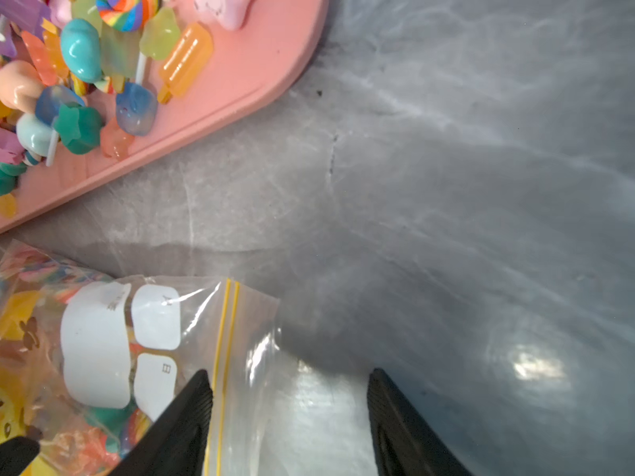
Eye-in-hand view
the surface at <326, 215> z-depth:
4 inches
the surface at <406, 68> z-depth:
4 inches
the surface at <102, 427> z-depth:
4 inches
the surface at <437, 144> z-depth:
3 inches
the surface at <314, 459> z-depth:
4 inches
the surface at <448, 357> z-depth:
4 inches
